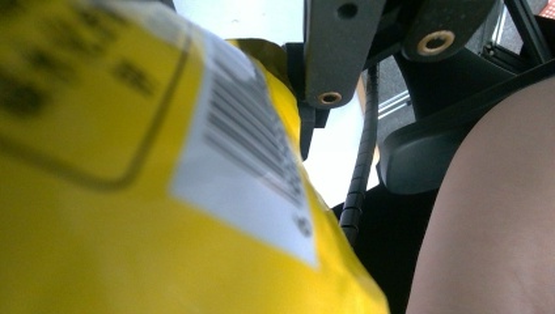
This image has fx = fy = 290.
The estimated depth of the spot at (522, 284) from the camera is one hundred twenty millimetres.
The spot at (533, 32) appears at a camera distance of one thousand seventy-seven millimetres.
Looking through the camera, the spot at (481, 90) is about two hundred forty-seven millimetres away.
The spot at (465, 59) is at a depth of two hundred eighty millimetres.
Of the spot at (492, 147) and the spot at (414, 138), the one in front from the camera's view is the spot at (492, 147).
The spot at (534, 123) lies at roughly one hundred fifty-two millimetres from the camera.
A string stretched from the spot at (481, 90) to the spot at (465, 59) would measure fifty-two millimetres.
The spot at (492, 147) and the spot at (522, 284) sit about seventy-six millimetres from each other.
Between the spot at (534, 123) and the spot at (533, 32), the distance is one thousand three hundred twenty-six millimetres.
